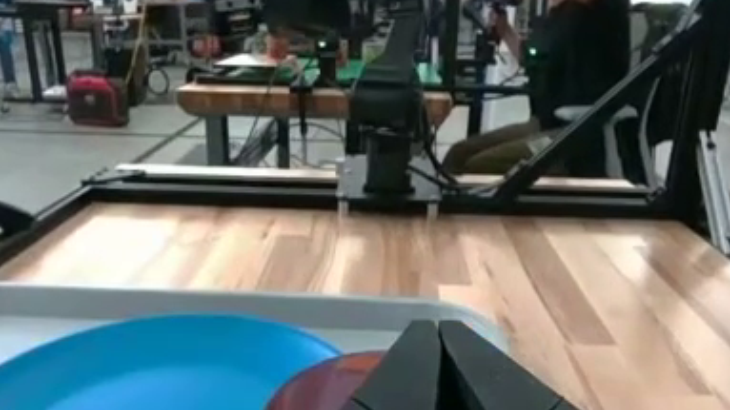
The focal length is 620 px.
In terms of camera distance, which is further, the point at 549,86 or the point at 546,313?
the point at 549,86

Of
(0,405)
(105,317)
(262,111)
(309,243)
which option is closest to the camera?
(0,405)

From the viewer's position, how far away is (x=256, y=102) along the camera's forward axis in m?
1.681

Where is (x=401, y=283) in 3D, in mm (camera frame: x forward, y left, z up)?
(562, -33, -72)

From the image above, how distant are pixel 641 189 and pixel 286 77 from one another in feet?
3.885

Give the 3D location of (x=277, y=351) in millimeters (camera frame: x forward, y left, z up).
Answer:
(398, 57, -96)

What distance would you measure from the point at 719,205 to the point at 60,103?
5476 millimetres

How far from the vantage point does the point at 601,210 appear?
74.0 centimetres

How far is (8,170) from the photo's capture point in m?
3.621

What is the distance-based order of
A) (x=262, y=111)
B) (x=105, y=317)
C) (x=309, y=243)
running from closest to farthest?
1. (x=105, y=317)
2. (x=309, y=243)
3. (x=262, y=111)

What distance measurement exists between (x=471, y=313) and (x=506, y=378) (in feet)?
1.245

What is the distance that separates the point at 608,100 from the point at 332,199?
345 mm

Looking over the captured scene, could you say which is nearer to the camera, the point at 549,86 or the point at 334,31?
the point at 334,31

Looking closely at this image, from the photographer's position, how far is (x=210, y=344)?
41.7 centimetres

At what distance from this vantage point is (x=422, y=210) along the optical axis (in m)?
0.741

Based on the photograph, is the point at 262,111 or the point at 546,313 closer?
the point at 546,313

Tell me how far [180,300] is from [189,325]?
0.044 metres

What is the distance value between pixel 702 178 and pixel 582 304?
0.296 metres

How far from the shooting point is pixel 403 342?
93 mm

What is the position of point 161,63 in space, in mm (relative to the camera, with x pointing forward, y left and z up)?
(5427, 1746, 1202)

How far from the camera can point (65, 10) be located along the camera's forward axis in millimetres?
5029

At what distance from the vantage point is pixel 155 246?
2.072ft

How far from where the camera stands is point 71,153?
396.6cm
